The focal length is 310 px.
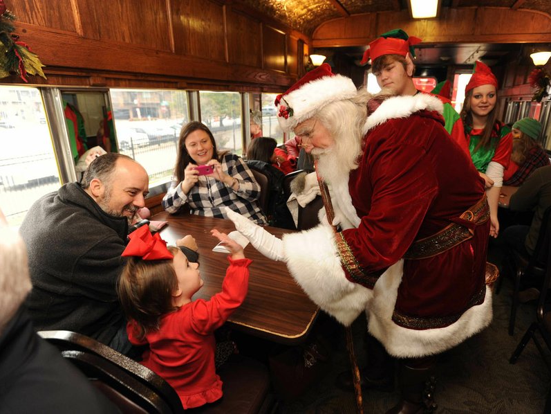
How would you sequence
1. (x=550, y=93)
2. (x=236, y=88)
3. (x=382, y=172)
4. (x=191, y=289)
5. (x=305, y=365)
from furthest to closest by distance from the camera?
(x=550, y=93)
(x=236, y=88)
(x=305, y=365)
(x=191, y=289)
(x=382, y=172)

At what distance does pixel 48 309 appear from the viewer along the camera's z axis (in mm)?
1272

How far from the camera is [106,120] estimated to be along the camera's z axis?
2.41 meters

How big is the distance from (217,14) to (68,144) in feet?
8.14

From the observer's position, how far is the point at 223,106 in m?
4.25

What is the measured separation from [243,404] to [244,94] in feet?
14.0

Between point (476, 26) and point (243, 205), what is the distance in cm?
567

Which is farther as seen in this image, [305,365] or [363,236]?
[305,365]

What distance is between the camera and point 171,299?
3.81 ft

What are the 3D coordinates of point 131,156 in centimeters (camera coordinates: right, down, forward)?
(-132, -47, 289)

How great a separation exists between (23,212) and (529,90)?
27.6ft

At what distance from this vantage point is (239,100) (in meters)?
4.66

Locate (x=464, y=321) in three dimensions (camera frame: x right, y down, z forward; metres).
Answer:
(0.86, 0.52, 1.43)

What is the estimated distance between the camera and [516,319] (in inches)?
104

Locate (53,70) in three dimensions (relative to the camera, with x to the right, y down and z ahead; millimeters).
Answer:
(-1394, -858, 1978)

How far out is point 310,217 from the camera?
7.30 feet

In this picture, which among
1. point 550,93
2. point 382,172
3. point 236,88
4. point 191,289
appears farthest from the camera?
point 550,93

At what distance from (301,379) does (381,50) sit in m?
2.16

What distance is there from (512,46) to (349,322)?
772cm

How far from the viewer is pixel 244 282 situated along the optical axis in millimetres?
1203

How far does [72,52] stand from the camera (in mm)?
2065

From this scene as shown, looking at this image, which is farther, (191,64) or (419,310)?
(191,64)

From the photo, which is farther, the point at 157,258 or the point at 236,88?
the point at 236,88
